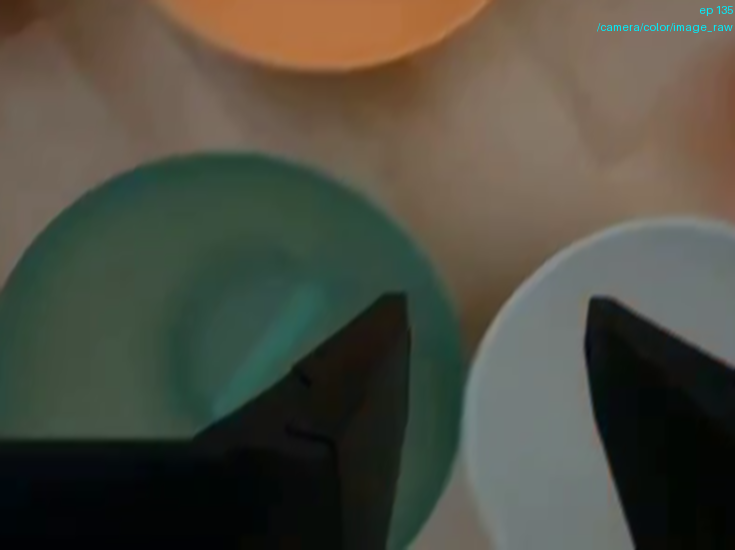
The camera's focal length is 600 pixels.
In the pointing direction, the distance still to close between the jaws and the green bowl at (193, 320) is 13cm.
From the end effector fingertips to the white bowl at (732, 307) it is 19cm.
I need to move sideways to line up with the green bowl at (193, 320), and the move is 12cm to the left.
